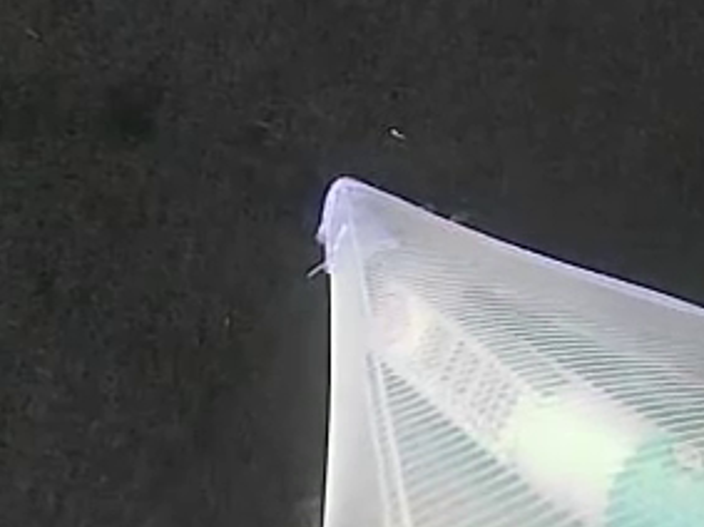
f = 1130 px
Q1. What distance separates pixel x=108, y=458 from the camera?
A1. From the lens, pixel x=108, y=458 is about 0.265 m away.

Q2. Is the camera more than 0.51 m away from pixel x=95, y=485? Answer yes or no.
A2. no

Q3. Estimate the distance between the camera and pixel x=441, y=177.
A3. The z-distance from the camera to pixel x=441, y=177 is 0.274 m.

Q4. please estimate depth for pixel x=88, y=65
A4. Looking through the camera, pixel x=88, y=65 is about 0.270 m away.

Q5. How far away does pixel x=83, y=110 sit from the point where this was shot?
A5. From the look of it, pixel x=83, y=110 is 0.269 m from the camera.

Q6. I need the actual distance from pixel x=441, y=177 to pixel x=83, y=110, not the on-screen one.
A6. In the real scene, pixel x=441, y=177 and pixel x=83, y=110 are separated by 0.084 m, point to point.

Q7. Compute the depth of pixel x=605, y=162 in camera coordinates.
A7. The distance from the camera to pixel x=605, y=162 is 0.277 m.

